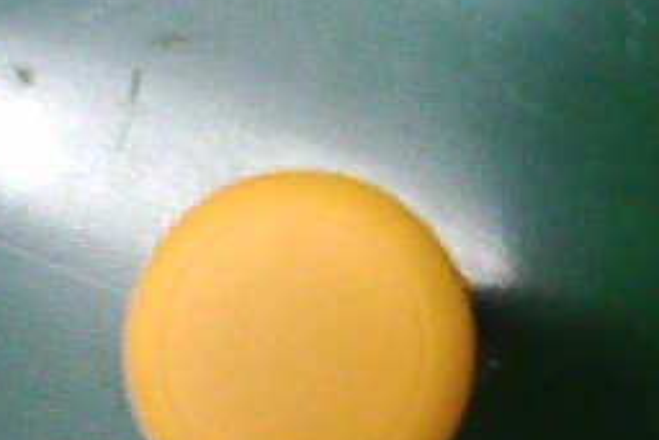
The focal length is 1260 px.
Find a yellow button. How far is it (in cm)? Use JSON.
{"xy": [302, 325], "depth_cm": 12.2}
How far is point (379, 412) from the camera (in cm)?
12.1
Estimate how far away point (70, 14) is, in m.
0.214
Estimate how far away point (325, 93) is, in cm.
21.1
